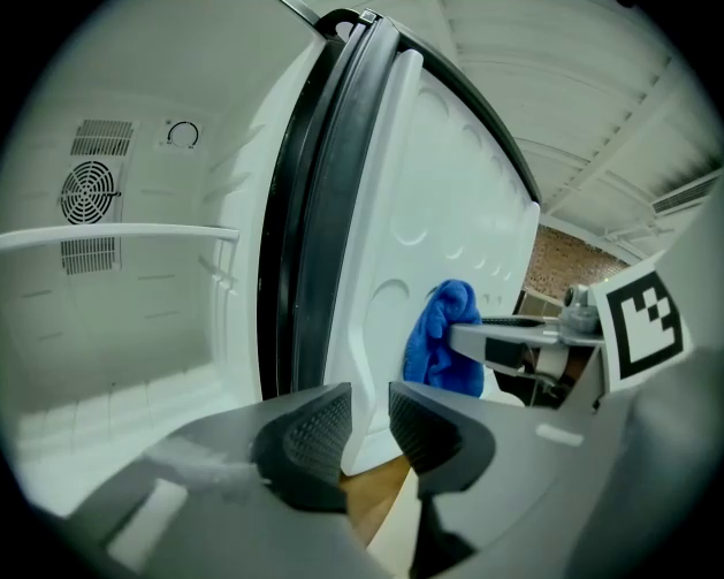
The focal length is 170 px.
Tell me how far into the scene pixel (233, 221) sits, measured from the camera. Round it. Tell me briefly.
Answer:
I'd estimate 0.11 meters.
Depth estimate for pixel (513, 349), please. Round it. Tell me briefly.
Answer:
Roughly 0.09 meters.
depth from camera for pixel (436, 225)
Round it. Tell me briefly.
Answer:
I'd say 0.14 meters.
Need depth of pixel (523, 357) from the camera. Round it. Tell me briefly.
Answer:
Its depth is about 0.09 meters.
